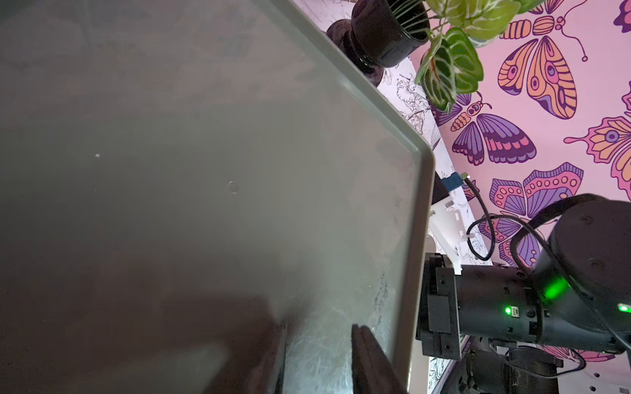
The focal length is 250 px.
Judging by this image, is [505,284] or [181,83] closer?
[181,83]

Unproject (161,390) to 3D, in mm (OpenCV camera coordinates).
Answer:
(-46, 54, 77)

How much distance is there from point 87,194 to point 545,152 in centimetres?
74.7

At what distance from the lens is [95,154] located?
8.3 cm

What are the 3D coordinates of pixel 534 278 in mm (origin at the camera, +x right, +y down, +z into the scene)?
(169, 59, 190)

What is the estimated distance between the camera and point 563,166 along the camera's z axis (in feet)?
1.730

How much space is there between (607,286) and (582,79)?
0.544 meters

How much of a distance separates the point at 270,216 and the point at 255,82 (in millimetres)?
62

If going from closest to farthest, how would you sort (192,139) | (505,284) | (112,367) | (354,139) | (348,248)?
(112,367), (192,139), (348,248), (354,139), (505,284)

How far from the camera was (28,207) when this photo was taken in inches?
2.83

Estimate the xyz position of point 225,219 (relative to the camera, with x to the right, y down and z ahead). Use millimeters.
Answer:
(-36, 8, 100)

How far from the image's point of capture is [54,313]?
0.069m

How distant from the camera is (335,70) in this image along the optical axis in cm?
15.6

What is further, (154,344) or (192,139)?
(192,139)

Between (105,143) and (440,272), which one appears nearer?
(105,143)

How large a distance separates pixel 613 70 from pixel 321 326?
68.5 centimetres

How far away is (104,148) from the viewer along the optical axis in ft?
0.278

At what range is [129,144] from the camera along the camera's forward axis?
8.9cm

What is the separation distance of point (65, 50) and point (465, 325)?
27.2 cm

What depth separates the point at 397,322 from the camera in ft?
0.441

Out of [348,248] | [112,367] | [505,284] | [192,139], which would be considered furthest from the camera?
[505,284]

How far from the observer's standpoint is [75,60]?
86mm
